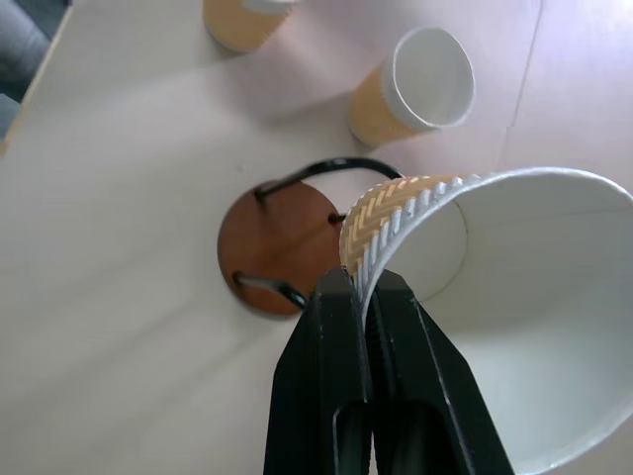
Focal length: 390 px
The surface at (138,84) and the surface at (552,360): distance in centimetres? No need to be exact.
approximately 29 cm
For the surface at (138,84) and the surface at (552,360), which is farther from the camera?
the surface at (138,84)
Of the surface at (80,290) and the surface at (534,317), which one is farther from the camera?
the surface at (80,290)
What distance is the surface at (406,219) from the camera at in centimetres? No need to be exact.
approximately 8 cm
distance from the surface at (534,317) to the surface at (132,192) in centimetres? No need to be exact.
approximately 26 cm
Tell me the distance from the camera to the surface at (132,192). Measure in centimetres. No need to be exact.
approximately 28 cm
How far into the scene is the surface at (214,332), counting from the camera in centimetres? No need to be exact.
approximately 30 cm
